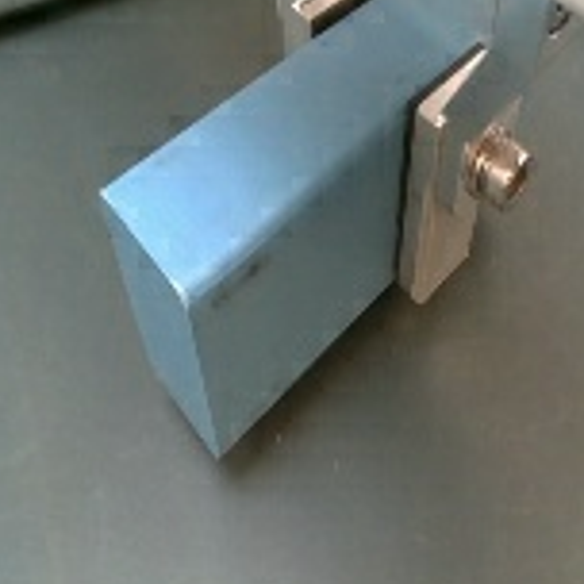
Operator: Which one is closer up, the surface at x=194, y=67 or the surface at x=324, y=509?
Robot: the surface at x=324, y=509
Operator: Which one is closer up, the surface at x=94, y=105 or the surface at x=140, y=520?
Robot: the surface at x=140, y=520
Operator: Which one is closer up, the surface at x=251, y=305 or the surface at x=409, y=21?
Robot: the surface at x=251, y=305
